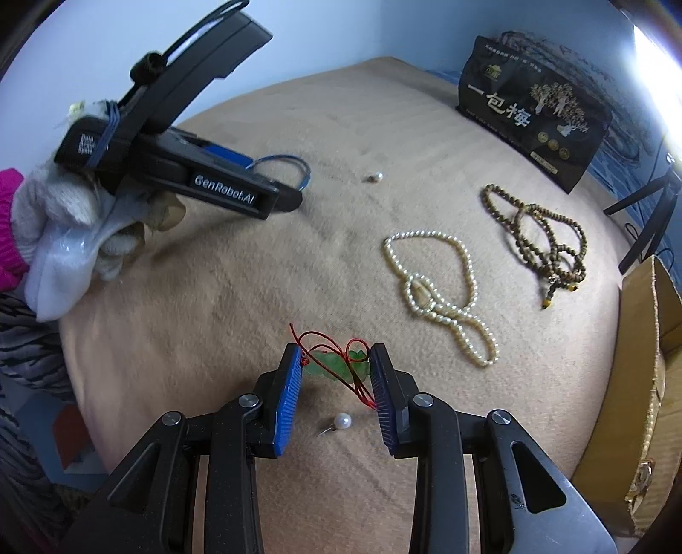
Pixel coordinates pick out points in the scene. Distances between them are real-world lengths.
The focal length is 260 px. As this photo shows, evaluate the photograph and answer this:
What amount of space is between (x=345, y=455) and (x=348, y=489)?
0.020m

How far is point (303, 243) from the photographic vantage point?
18.2 cm

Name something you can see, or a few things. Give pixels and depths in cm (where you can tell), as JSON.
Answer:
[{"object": "red cord", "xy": [328, 341]}, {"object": "green jade pendant", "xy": [330, 365], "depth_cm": 11.9}, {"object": "pearl stud", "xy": [341, 422], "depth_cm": 12.2}, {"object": "bangle", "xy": [294, 164]}]

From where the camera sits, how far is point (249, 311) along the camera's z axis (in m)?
0.156

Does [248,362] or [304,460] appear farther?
[248,362]

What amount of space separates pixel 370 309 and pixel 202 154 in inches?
5.07

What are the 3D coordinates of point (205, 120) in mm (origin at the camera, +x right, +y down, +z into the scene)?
(-188, -233, 289)

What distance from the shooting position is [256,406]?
74 millimetres

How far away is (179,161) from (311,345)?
0.392ft

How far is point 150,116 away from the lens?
0.078m

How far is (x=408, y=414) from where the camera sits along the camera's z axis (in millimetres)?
75

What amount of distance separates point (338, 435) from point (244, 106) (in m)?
0.410

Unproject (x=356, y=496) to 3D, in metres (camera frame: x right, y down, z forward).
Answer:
(0.011, 0.111, 0.103)

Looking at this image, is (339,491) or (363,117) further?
(363,117)

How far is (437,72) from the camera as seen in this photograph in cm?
53.7

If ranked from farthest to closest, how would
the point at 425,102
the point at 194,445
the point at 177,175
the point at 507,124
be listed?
the point at 425,102 > the point at 507,124 > the point at 177,175 > the point at 194,445

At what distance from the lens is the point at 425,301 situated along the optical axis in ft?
0.523

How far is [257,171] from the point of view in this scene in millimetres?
223
